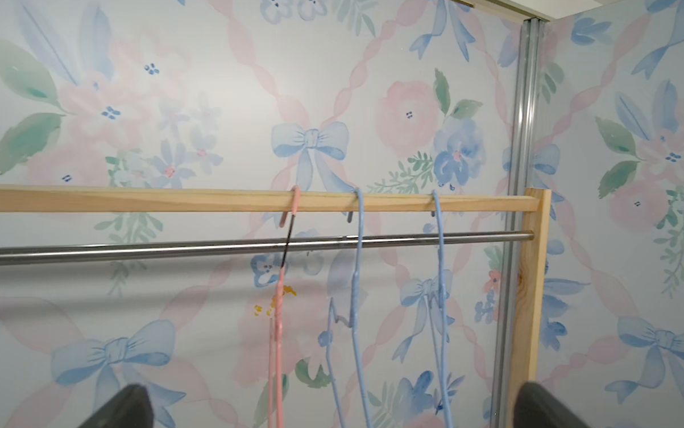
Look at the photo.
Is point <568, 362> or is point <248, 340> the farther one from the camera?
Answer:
Point <568, 362>, I'd say.
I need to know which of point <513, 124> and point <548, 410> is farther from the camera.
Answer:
It would be point <513, 124>.
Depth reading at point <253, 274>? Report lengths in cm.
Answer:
Estimated at 60.8cm.
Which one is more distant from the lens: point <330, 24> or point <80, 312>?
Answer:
Point <330, 24>, I'd say.
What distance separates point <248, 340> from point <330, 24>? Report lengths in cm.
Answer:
roughly 50.0cm
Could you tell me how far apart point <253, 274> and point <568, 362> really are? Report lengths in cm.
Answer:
Just about 68.9cm.
